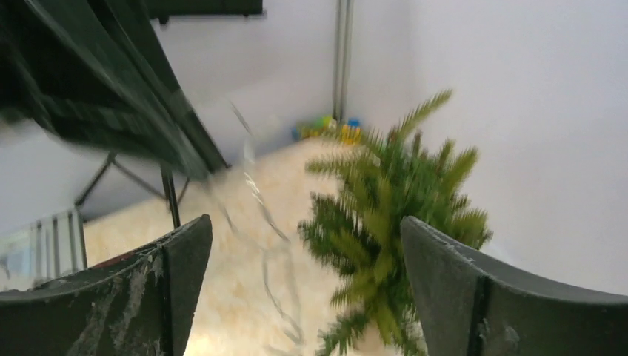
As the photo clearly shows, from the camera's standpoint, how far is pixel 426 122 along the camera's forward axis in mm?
711

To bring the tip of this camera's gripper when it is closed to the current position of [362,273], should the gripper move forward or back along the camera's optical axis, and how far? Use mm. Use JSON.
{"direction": "forward", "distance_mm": 139}

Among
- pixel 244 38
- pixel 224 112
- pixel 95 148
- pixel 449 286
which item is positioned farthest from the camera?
pixel 224 112

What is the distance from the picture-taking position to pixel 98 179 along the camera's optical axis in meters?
0.683

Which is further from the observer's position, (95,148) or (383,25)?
(383,25)

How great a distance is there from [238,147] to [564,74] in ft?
2.312

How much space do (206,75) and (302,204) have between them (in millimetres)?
358

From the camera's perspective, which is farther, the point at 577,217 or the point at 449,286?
the point at 577,217

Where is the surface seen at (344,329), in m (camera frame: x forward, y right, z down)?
(0.360, 0.034, 0.169)

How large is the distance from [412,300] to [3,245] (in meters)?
0.835

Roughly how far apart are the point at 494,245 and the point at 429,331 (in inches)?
25.77

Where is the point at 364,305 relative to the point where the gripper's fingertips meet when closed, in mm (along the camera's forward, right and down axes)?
(131, 48, 89)

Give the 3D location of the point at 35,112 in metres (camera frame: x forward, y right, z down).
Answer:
(0.146, -0.129, -0.031)

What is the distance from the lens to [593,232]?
1.623 feet

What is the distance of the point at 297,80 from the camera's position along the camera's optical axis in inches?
33.24

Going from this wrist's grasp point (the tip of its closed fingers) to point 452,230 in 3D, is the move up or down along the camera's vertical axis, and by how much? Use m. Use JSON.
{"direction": "down", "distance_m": 0.023}

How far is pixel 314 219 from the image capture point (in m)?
0.343

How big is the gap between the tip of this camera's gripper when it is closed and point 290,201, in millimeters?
610

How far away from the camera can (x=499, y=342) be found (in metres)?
0.073

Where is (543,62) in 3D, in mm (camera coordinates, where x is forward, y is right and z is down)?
(468, 339, -174)

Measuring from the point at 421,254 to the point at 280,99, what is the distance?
77.9cm

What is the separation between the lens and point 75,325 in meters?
0.063

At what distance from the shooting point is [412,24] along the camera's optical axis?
0.644m

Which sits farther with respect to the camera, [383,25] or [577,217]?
[383,25]

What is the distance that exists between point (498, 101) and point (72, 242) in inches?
34.77

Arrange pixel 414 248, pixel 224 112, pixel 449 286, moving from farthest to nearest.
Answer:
pixel 224 112 → pixel 414 248 → pixel 449 286

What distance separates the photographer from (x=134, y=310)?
0.083 meters
